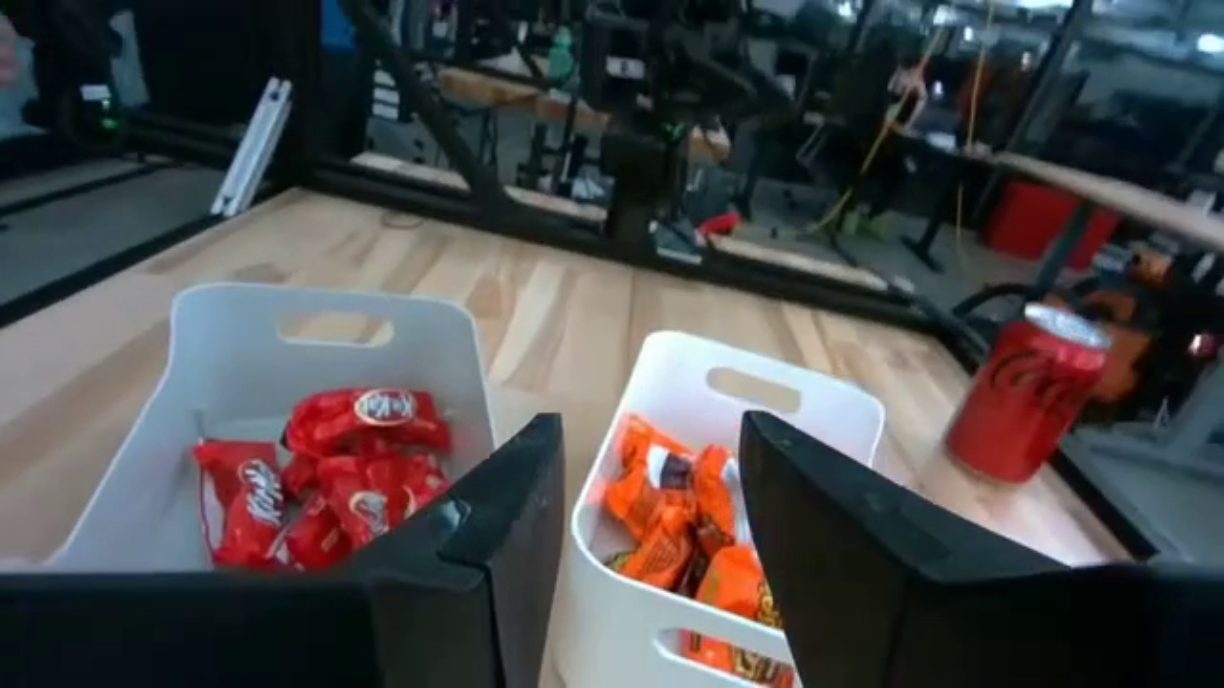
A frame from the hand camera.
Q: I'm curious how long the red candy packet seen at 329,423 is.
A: 2.8 inches
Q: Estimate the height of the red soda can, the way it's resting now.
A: 4.7 inches
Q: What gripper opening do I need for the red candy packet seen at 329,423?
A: 1.2 inches
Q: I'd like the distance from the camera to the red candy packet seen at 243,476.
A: 10.8 inches
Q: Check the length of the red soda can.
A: 5.0 inches
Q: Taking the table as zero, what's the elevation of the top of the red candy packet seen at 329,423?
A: 2.1 inches
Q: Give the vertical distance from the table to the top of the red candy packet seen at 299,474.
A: 1.2 inches
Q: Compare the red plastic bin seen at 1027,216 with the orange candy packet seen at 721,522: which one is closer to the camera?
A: the orange candy packet
